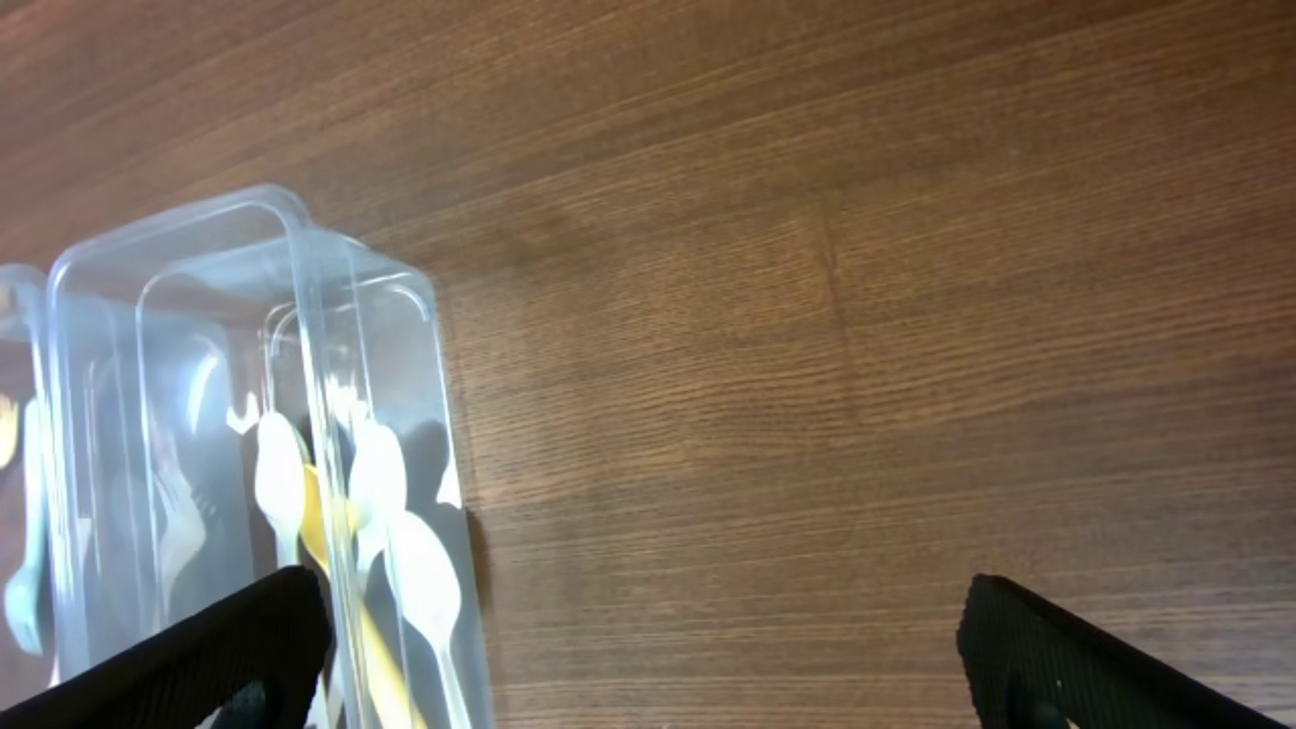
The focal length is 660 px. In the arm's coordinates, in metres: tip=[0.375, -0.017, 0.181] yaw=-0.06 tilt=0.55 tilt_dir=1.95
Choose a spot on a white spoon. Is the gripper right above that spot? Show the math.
White spoon: at (420, 570)
Spot straight below the gripper: (756, 472)
Offset right in the image: about -0.153 m
Offset up in the image: about -0.049 m
Image right, in the arm's axes = (cos(yaw), sin(yaw)) = (cos(-0.06), sin(-0.06)) = (0.998, -0.060)
Image up, in the arm's axes = (-sin(yaw), cos(yaw)) = (0.060, 0.998)
Move = offset right * image right + offset up * image up = -0.153 * (0.998, -0.060) + (-0.049) * (0.060, 0.998) = (-0.156, -0.040) m
New position = tip + move = (0.375, -0.017) + (-0.156, -0.040) = (0.219, -0.057) m
Distance to move = sqrt((-0.156)^2 + (-0.040)^2) = 0.161 m
Lined up (within 0.02 m)? 0.161 >= 0.02, so no
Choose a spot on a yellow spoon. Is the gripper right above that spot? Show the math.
Yellow spoon: at (385, 695)
Spot straight below the gripper: (756, 472)
Offset right in the image: about -0.176 m
Offset up in the image: about -0.113 m
Image right, in the arm's axes = (cos(yaw), sin(yaw)) = (cos(-0.06), sin(-0.06)) = (0.998, -0.060)
Image up, in the arm's axes = (-sin(yaw), cos(yaw)) = (0.060, 0.998)
Move = offset right * image right + offset up * image up = -0.176 * (0.998, -0.060) + (-0.113) * (0.060, 0.998) = (-0.182, -0.102) m
New position = tip + move = (0.375, -0.017) + (-0.182, -0.102) = (0.193, -0.119) m
Distance to move = sqrt((-0.182)^2 + (-0.102)^2) = 0.209 m
Lined up (within 0.02 m)? 0.209 >= 0.02, so no
